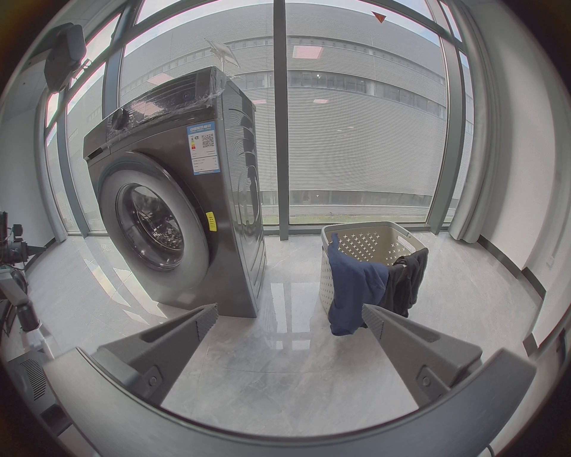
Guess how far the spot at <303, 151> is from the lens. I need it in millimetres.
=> About 999 millimetres.
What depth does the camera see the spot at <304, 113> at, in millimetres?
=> About 873 millimetres.
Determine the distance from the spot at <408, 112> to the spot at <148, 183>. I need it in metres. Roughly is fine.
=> About 1.57 metres.
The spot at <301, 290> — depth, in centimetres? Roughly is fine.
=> About 75 centimetres.
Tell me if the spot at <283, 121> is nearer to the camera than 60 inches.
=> Yes.
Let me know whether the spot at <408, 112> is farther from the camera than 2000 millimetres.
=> No.
